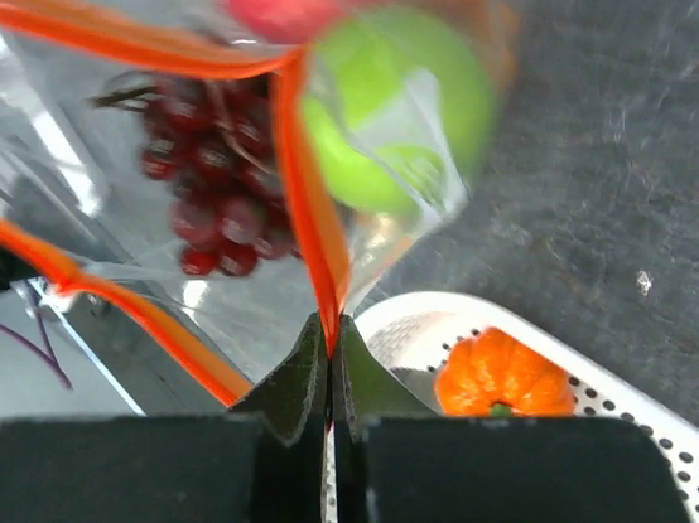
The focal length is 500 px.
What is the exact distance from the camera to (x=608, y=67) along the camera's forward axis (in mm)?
285

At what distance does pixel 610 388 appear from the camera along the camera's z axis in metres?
0.23

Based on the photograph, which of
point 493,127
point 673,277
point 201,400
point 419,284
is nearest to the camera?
point 673,277

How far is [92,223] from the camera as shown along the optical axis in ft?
1.72

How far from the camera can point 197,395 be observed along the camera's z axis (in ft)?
1.58

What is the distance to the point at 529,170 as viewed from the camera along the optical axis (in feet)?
1.03

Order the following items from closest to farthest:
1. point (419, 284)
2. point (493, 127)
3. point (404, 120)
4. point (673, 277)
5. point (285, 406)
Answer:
point (285, 406), point (404, 120), point (673, 277), point (493, 127), point (419, 284)

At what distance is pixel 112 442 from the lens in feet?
0.10

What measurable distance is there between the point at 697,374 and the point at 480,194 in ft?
0.54

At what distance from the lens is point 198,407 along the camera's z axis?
1.589 ft

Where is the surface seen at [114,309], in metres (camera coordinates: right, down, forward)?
(-0.252, 0.051, 0.520)

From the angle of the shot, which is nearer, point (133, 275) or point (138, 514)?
point (138, 514)

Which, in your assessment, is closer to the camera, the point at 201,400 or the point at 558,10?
the point at 558,10

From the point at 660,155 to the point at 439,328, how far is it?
16.9cm

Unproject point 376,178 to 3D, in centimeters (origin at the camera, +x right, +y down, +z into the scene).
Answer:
(1.1, -3.3, 19.3)

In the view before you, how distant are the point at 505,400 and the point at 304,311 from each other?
0.601ft

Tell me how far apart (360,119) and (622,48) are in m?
0.19

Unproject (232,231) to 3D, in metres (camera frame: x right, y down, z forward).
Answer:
(-0.050, -0.013, 0.210)

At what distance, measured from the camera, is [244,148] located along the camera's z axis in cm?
20.3

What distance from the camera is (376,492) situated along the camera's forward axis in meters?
0.03

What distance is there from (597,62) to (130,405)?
20.95 inches

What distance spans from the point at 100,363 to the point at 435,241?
1.366ft

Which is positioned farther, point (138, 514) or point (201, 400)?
point (201, 400)
